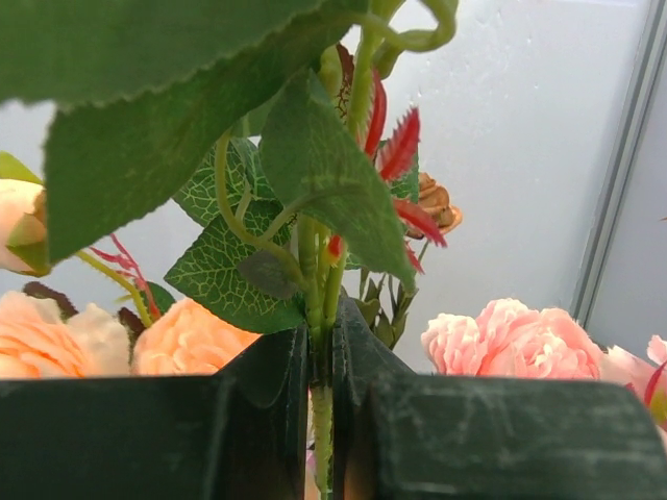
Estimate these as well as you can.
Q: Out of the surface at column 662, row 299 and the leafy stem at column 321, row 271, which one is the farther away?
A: The surface at column 662, row 299.
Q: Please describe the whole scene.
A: Two dark gripper fingers are closed around a green stem with large leaves and some spiky red bits. Behind them are orange and peach flowers on the left and pink flowers on the right. The background is a plain, pale grey surface with a vertical metallic strip on the right.
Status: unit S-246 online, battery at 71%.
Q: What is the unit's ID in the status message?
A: S-246
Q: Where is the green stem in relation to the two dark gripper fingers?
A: The green stem is between the two dark gripper fingers.
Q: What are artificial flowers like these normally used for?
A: Decoration
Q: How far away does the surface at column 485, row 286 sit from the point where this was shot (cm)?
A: Approximately 73.6 centimeters.
